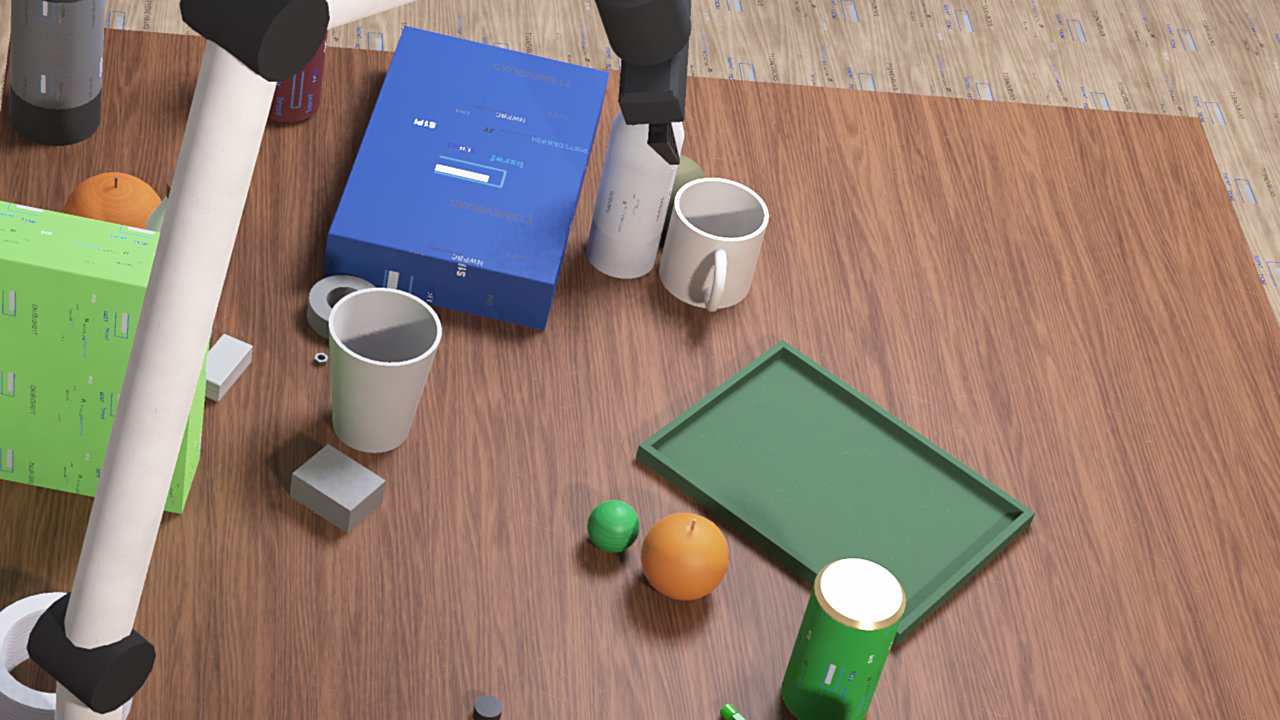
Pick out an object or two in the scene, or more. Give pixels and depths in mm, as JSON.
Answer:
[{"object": "tray", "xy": [834, 481], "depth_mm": 2128}, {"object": "mug", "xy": [713, 243], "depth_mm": 2208}]

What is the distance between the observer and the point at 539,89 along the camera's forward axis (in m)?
2.349

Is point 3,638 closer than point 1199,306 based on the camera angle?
Yes

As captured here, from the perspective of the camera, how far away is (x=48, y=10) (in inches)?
85.34

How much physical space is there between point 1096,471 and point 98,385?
2.680ft

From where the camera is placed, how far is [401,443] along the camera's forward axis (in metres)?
2.080

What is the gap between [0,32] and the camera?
3351 mm

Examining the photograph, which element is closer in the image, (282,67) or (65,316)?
(282,67)

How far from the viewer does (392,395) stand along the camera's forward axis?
2.017 m

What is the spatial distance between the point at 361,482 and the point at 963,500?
0.486m

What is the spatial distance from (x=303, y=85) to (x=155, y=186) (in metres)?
0.160

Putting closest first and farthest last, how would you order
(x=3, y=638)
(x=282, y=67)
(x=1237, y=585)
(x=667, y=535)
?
(x=282, y=67) < (x=3, y=638) < (x=667, y=535) < (x=1237, y=585)

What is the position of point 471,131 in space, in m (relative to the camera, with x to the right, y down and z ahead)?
(-0.144, -0.196, 2.291)

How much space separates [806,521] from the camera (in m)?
2.091

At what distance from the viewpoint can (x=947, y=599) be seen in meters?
2.060

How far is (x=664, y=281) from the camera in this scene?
2267 mm

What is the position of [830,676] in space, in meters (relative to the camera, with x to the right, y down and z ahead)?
(0.135, 0.225, 1.900)

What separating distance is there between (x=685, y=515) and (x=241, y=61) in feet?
2.293
